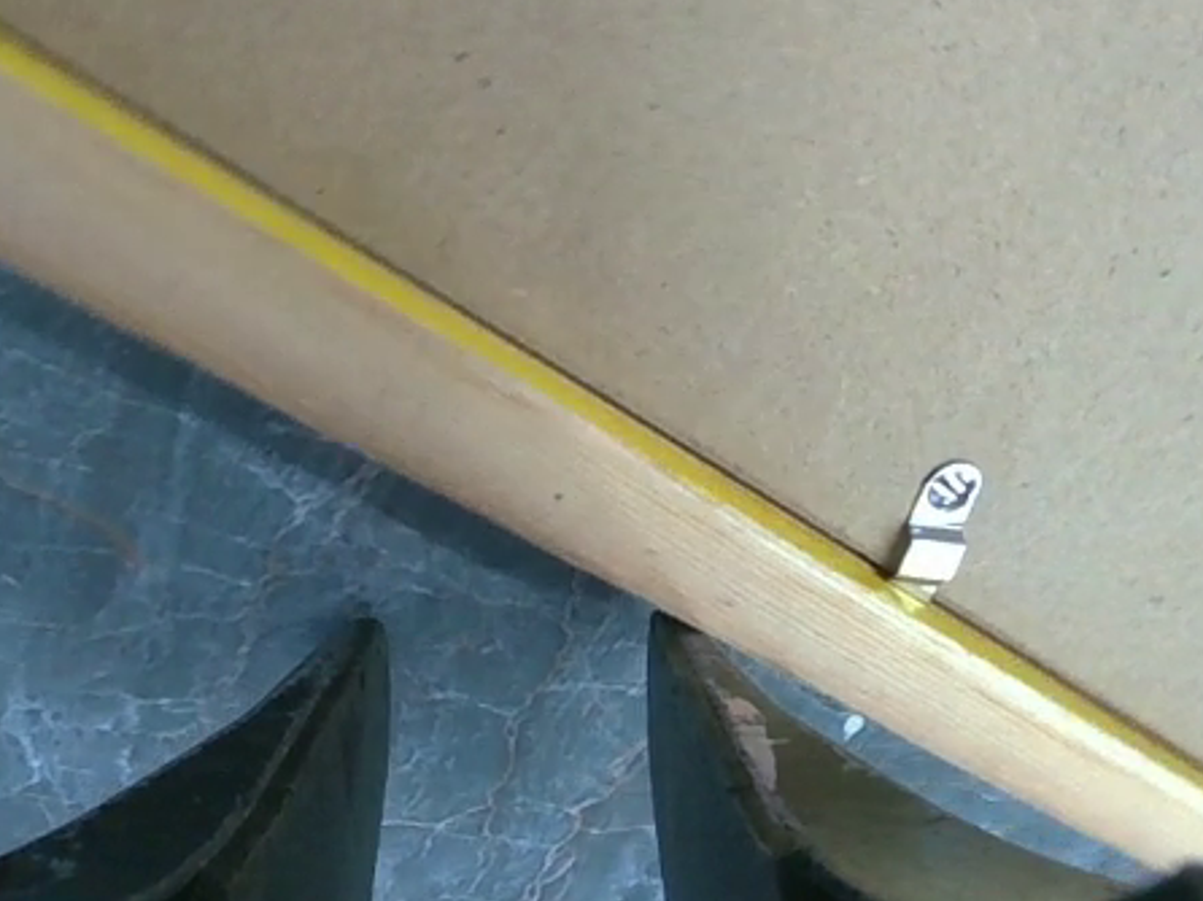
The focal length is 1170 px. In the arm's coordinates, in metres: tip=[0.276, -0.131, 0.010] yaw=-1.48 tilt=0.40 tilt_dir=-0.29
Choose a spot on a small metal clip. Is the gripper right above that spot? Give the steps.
Small metal clip: pixel (926, 559)
Spot straight below the gripper: (507, 616)
Offset right in the picture ≈ 0.053 m
Offset up in the picture ≈ 0.008 m
Picture right, in the arm's axes = (cos(yaw), sin(yaw)) = (cos(-1.48), sin(-1.48)) = (0.091, -0.996)
Picture up, in the arm's axes = (-sin(yaw), cos(yaw)) = (0.996, 0.091)
Move = offset right · picture right + offset up · picture up = 0.053 · (0.091, -0.996) + 0.008 · (0.996, 0.091) = (0.013, -0.052) m
Target = tip + move = (0.276, -0.131) + (0.013, -0.052) = (0.289, -0.183) m
Distance to move = √(0.013² + (-0.052)²) = 0.054 m
Lined up (within 0.02 m)? 0.054 ≥ 0.02, so no
